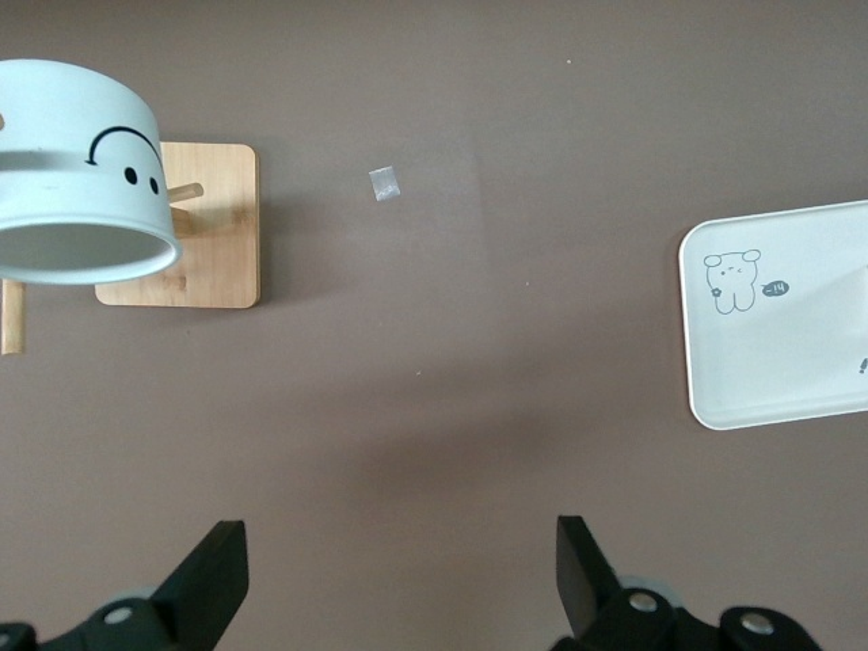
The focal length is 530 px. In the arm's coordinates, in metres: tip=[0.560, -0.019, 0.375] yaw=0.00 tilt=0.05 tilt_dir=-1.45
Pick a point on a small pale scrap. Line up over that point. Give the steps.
Small pale scrap: pixel (384, 182)
Where the gripper would land: (426, 342)
Offset right in the image ≈ -0.038 m
Offset up in the image ≈ 0.161 m
Image right, in the arm's axes = (cos(yaw), sin(yaw)) = (cos(0.00), sin(0.00)) = (1.000, 0.000)
Image up, in the arm's axes = (-sin(yaw), cos(yaw)) = (0.000, 1.000)
Move = offset right × image right + offset up × image up = -0.038 × (1.000, 0.000) + 0.161 × (0.000, 1.000) = (-0.038, 0.161) m
Target = tip + move = (0.560, -0.019) + (-0.038, 0.161) = (0.522, 0.142) m
Length of the move = √((-0.038)² + 0.161²) = 0.165 m
Lined up before moving (within 0.02 m)? 0.165 ≥ 0.02, so no
